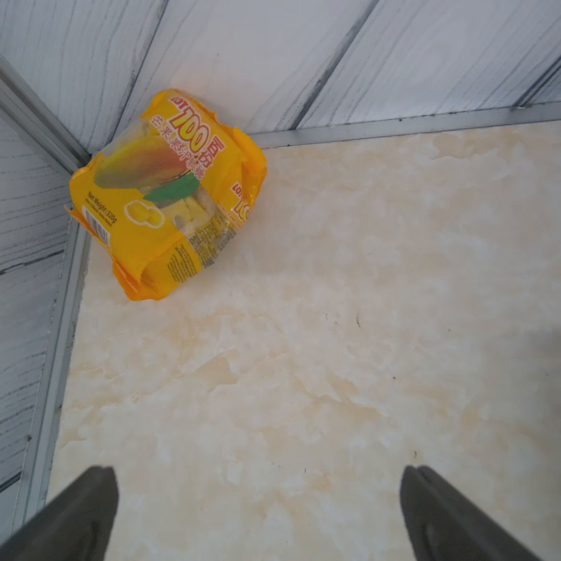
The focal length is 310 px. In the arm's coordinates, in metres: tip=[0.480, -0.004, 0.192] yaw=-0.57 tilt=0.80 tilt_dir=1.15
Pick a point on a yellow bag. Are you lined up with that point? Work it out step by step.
Yellow bag: at (164, 193)
Going straight down, the gripper lands at: (280, 433)
Offset right in the image ≈ -0.096 m
Offset up in the image ≈ 0.192 m
Image right, in the arm's axes = (cos(yaw), sin(yaw)) = (cos(-0.57), sin(-0.57)) = (0.842, -0.540)
Image up, in the arm's axes = (-sin(yaw), cos(yaw)) = (0.540, 0.842)
Move = offset right × image right + offset up × image up = -0.096 × (0.842, -0.540) + 0.192 × (0.540, 0.842) = (0.023, 0.214) m
Target = tip + move = (0.480, -0.004) + (0.023, 0.214) = (0.503, 0.210) m
Length of the move = √(0.023² + 0.214²) = 0.215 m
Lined up (within 0.02 m)? 0.215 ≥ 0.02, so no
